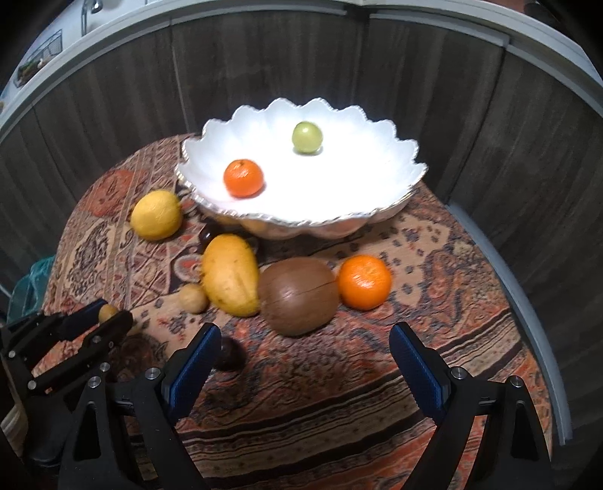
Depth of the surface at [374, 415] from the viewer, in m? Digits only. 0.139
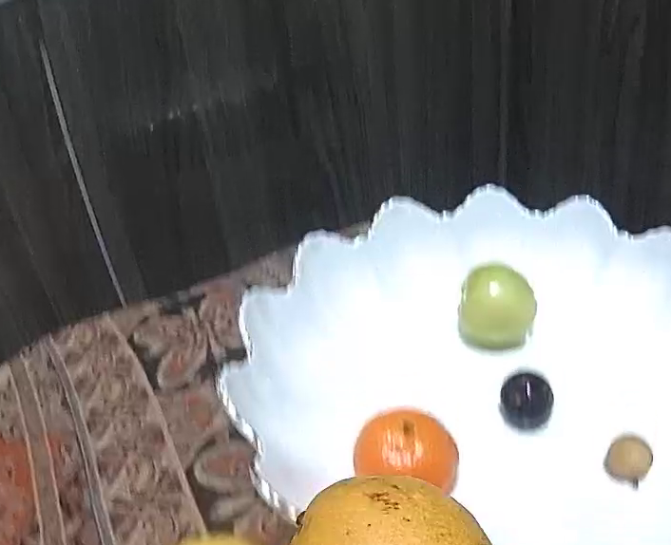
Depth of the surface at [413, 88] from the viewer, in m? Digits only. 0.575
